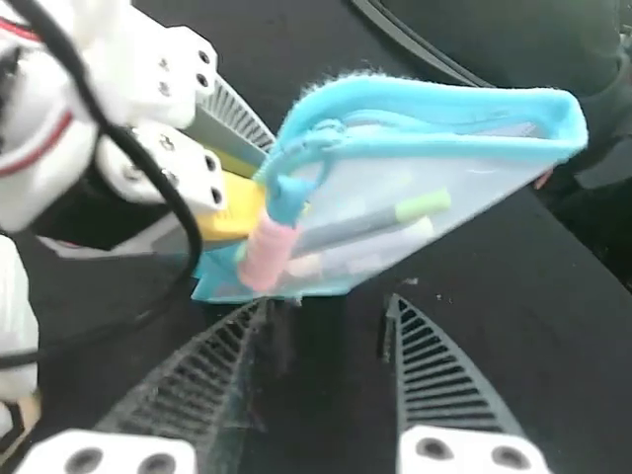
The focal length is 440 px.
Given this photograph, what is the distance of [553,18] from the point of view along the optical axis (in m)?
0.513

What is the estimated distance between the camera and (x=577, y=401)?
34.1 cm

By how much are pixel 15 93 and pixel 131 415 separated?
77 millimetres

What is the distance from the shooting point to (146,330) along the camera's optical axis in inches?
11.29

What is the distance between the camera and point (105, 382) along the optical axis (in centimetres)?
26.6

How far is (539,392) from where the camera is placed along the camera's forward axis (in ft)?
1.103

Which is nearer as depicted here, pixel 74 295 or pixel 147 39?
pixel 147 39

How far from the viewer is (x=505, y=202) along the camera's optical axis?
43.6 centimetres

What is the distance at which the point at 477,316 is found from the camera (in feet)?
1.176

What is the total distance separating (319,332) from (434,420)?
0.234m

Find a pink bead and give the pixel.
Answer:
(265, 252)

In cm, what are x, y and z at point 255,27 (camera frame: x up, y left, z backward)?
(22.6, 7.5, -48.1)

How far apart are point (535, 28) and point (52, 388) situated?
585mm

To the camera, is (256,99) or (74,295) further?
(256,99)

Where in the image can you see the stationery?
[375,222]

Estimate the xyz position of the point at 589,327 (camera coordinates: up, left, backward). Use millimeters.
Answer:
(-77, -226, -381)

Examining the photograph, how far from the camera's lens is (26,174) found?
0.110 meters

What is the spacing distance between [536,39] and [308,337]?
1.498 ft

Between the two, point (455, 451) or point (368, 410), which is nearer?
point (455, 451)
